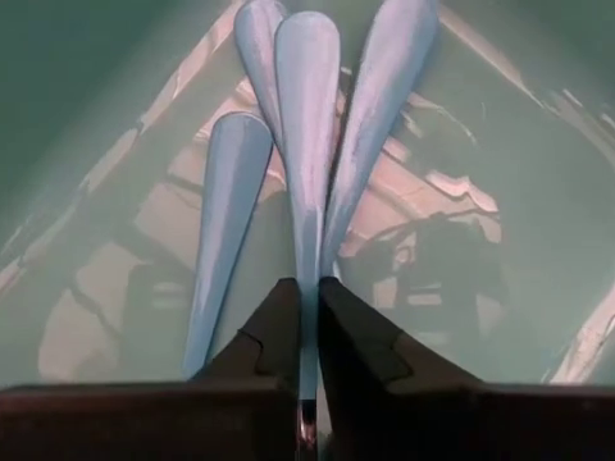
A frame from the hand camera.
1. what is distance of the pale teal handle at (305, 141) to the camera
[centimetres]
12.4 cm
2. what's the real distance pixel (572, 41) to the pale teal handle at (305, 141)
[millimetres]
85 mm
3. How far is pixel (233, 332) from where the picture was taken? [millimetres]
128 mm
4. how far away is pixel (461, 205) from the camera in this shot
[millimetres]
129 mm
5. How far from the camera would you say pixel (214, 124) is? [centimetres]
13.1 cm
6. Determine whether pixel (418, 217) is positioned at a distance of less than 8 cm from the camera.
No
